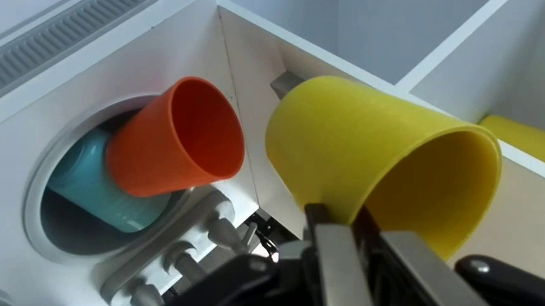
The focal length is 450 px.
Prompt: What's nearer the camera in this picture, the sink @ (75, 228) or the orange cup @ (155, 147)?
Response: orange cup

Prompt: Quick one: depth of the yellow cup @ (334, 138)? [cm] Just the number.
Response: 16.3

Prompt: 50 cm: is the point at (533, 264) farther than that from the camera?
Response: Nope

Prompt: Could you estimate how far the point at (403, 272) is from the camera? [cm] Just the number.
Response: 11.9

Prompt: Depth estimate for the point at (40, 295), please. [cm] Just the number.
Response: 36.3

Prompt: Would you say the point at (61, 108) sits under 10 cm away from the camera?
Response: Nope

